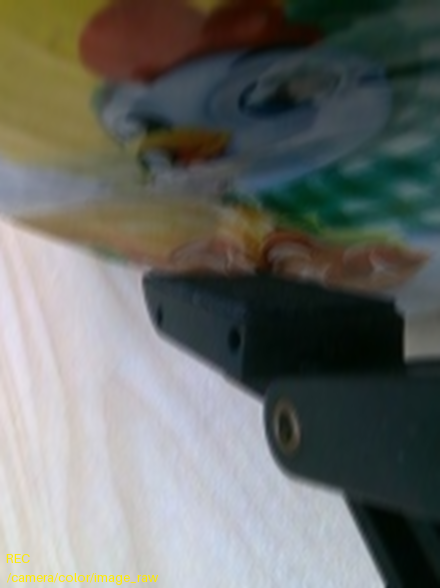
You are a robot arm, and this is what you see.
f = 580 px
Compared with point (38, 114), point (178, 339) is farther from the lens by 1.5 inches.
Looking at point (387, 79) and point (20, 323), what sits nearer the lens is point (387, 79).
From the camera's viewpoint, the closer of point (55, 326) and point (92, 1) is point (92, 1).
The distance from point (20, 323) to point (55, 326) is 0.6 inches.
